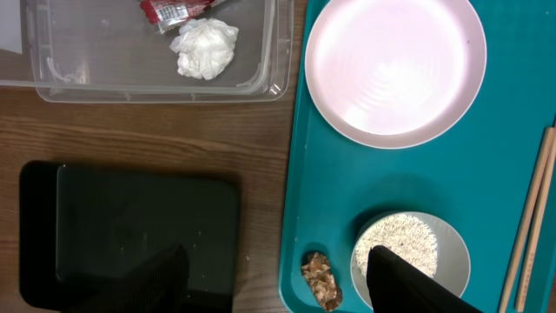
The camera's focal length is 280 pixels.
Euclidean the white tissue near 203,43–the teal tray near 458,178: 12.7 in
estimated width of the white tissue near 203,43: 2.8 in
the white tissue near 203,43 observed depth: 11.8 in
